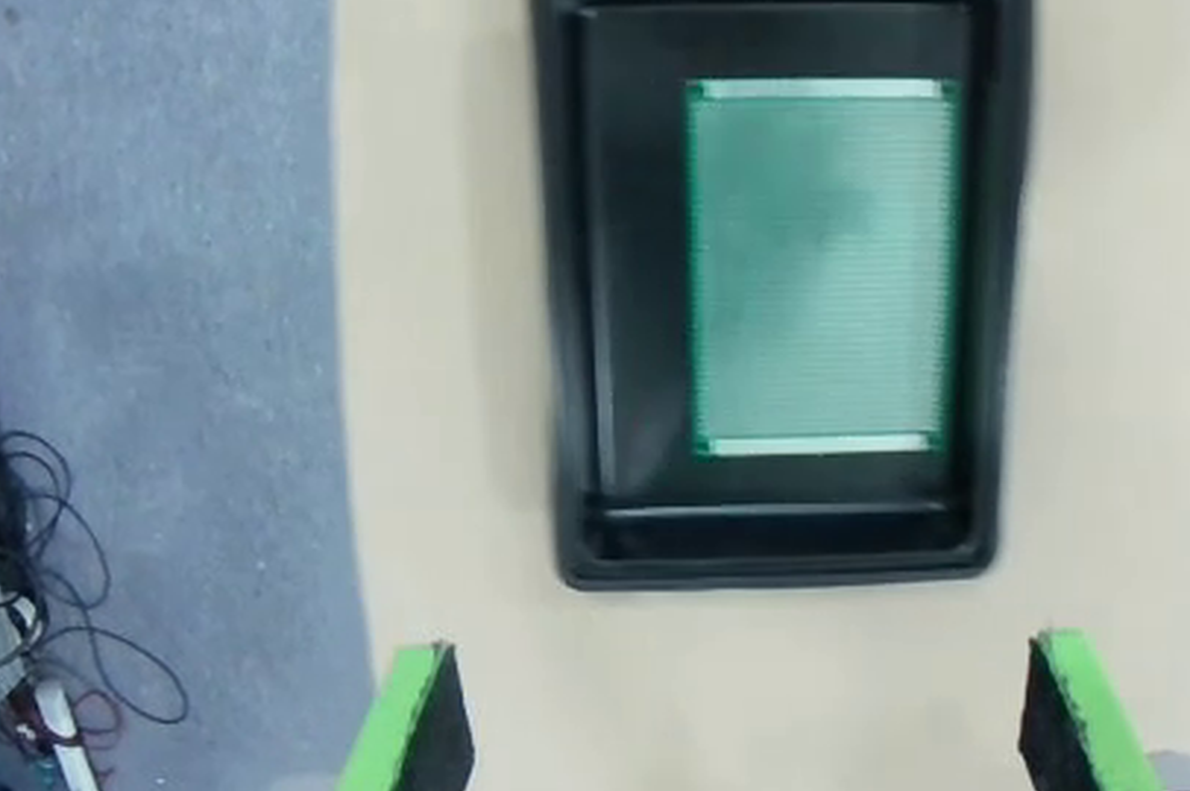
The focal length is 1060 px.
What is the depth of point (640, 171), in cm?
31.4
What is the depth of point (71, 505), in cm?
131.3
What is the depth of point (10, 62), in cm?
113.0
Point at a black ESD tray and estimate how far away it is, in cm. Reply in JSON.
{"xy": [669, 499], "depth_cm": 34.7}
